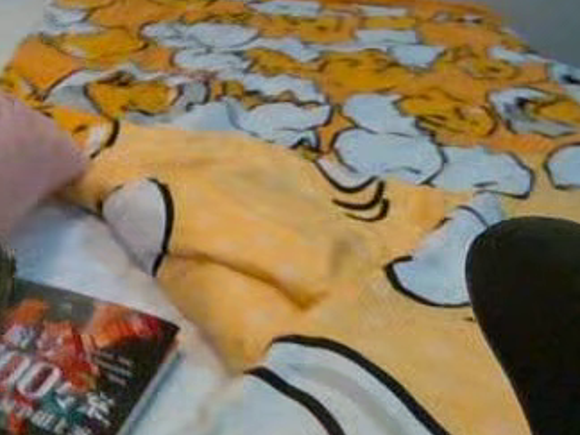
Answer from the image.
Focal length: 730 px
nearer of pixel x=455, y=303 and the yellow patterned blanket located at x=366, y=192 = pixel x=455, y=303
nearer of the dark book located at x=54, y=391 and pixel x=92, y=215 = the dark book located at x=54, y=391
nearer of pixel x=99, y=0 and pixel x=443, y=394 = pixel x=443, y=394
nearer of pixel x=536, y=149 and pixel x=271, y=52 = pixel x=536, y=149
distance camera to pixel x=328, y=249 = 0.47 m
